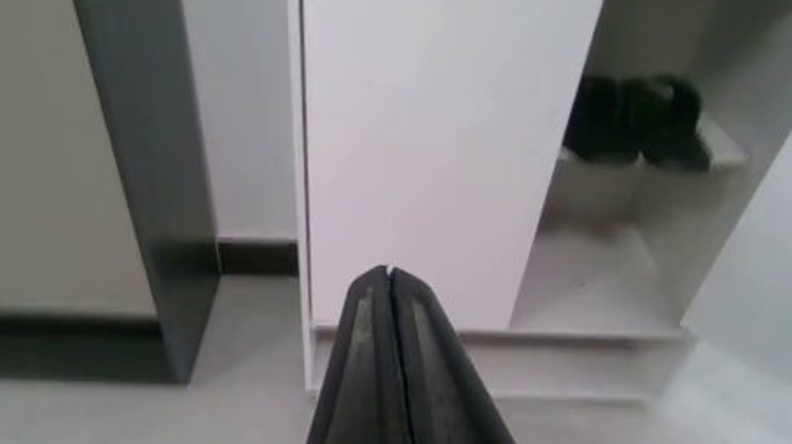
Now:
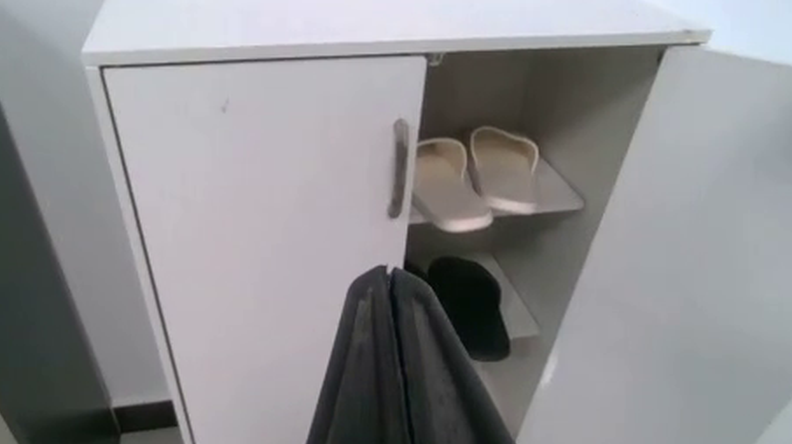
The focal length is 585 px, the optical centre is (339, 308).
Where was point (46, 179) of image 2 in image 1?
out of view
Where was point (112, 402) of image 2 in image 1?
[218, 235]
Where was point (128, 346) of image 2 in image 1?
[246, 163]
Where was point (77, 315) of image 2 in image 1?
[200, 111]
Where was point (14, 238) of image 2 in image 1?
out of view
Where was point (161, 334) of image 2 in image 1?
[301, 23]
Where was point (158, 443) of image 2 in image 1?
[260, 287]
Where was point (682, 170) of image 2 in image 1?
out of view
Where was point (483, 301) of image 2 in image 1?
[675, 110]
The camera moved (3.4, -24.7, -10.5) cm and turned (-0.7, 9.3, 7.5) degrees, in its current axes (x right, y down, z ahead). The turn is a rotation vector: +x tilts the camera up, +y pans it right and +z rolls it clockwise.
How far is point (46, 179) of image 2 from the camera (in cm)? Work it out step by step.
Same point in image 1: out of view, so can't triangulate
Depth: about 70.7 cm
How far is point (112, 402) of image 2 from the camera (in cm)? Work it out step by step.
Same point in image 1: (218, 235)
Lens distortion: small
Corrected for the turn = (218, 235) rotated by (0.7, -9.3, -7.5) degrees = (105, 248)
Shift in y = 248 - 402 = -154 px
Pixels from centre = 248 - 308 = -60 px
Depth = (focal length * move down - pixels from centre * move ahead) / shift = (585 * (-24.7) - (-60) * (-10.5)) / (-154) = (-14449.5 - 630) / (-154) = -15079.5 / (-154) = 97.9 cm
